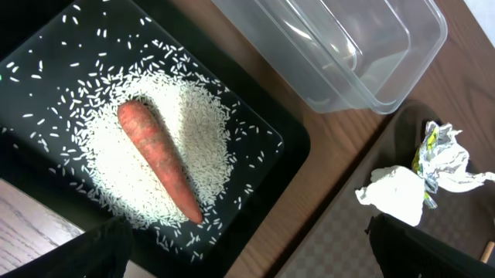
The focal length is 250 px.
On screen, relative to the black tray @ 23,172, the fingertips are lower.
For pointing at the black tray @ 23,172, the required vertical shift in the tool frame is down.
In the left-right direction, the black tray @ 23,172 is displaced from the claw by 18 centimetres left.
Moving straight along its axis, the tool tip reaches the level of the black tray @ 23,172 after 10 centimetres.
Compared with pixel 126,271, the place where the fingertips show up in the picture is higher.
